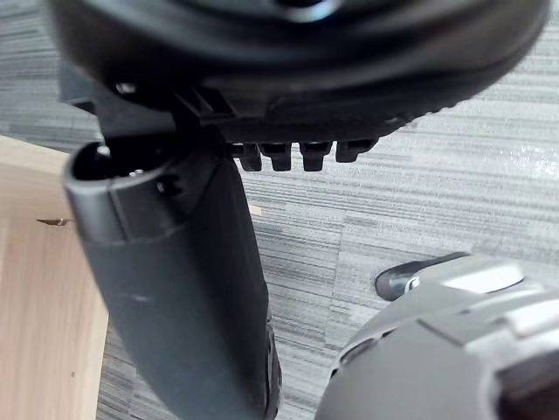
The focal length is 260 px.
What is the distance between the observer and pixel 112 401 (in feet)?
2.291

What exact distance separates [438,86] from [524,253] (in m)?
0.615

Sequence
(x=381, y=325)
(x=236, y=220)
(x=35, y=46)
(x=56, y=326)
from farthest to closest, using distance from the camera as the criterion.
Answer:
(x=35, y=46) → (x=56, y=326) → (x=381, y=325) → (x=236, y=220)

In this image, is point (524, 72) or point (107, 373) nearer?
point (524, 72)

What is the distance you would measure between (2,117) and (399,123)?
1.356m

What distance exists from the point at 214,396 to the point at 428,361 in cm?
9.9

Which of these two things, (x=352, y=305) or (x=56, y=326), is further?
(x=56, y=326)

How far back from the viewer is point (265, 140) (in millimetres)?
72

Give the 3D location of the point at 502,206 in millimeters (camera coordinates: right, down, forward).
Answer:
(417, -13, 505)

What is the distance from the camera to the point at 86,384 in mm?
719

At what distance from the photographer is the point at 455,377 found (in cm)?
14.3

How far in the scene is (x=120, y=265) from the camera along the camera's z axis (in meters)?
0.049

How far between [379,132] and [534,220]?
1.978 feet

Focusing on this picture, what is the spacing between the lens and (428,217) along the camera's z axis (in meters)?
0.537

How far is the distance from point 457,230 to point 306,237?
0.303m

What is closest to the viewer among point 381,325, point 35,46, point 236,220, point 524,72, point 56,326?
point 236,220

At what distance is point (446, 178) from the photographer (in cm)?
52.9

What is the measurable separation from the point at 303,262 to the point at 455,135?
40.4cm

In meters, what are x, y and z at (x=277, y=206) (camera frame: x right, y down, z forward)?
(-0.018, -0.016, 0.623)

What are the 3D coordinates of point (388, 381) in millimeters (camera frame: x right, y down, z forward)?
(44, 72, 113)

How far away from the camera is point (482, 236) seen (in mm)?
510

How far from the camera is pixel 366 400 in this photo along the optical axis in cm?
10.7

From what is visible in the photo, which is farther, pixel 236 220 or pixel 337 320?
pixel 337 320
